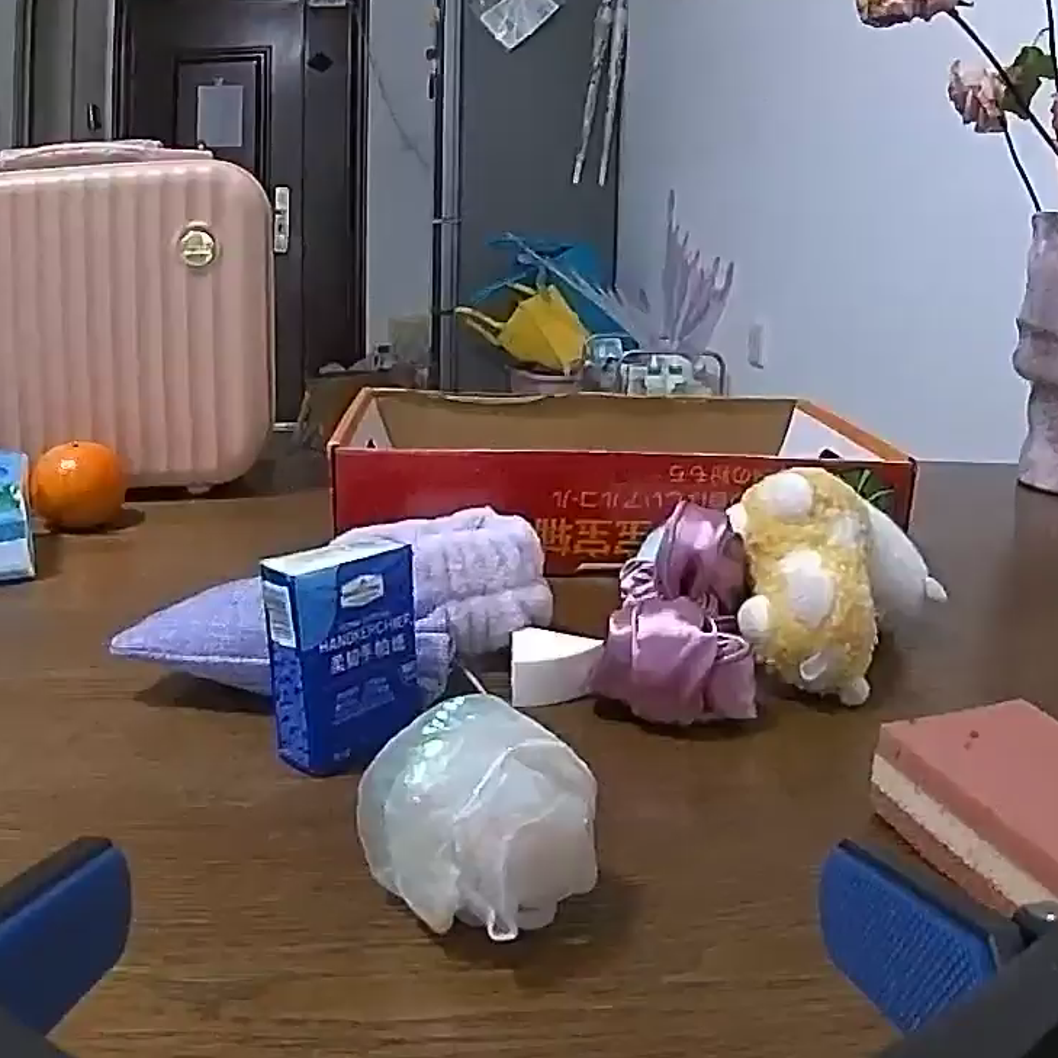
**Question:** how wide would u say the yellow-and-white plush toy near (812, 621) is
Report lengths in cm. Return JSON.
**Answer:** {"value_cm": 5.1}

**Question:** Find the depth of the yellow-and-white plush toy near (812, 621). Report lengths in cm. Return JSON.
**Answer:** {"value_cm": 41.7}

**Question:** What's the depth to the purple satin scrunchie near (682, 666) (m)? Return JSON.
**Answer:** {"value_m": 0.397}

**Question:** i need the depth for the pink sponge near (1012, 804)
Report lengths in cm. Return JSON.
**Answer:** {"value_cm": 29.2}

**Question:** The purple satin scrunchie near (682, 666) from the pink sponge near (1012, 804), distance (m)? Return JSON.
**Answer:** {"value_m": 0.139}

